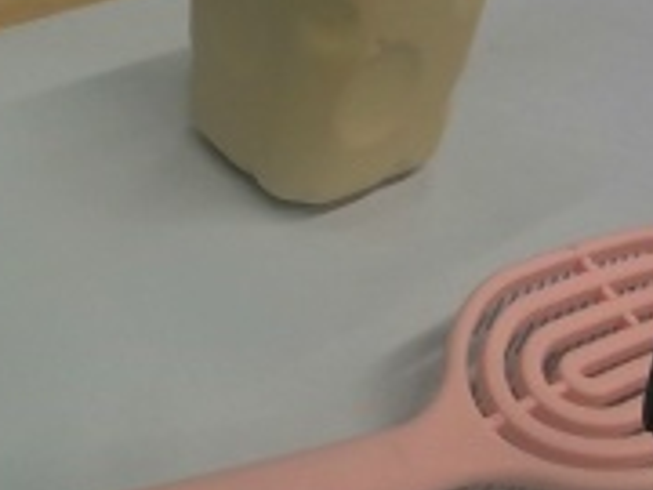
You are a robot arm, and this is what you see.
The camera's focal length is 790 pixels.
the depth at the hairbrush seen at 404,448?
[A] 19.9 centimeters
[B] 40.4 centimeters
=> [A] 19.9 centimeters
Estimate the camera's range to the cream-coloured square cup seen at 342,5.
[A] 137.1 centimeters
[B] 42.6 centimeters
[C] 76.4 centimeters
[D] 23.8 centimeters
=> [D] 23.8 centimeters
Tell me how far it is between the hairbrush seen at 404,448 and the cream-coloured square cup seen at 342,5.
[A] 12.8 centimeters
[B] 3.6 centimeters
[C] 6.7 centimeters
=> [A] 12.8 centimeters
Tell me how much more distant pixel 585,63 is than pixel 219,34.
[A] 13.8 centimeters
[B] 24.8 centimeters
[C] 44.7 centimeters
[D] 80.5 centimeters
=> [A] 13.8 centimeters
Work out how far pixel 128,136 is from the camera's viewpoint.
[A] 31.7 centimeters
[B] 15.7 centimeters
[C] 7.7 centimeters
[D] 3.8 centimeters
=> [A] 31.7 centimeters
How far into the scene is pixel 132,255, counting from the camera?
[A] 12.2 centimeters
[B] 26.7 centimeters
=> [B] 26.7 centimeters
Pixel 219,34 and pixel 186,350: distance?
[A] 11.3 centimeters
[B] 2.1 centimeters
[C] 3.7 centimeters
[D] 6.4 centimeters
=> [A] 11.3 centimeters
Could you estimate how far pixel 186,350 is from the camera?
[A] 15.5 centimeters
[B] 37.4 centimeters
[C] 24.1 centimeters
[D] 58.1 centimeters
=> [C] 24.1 centimeters
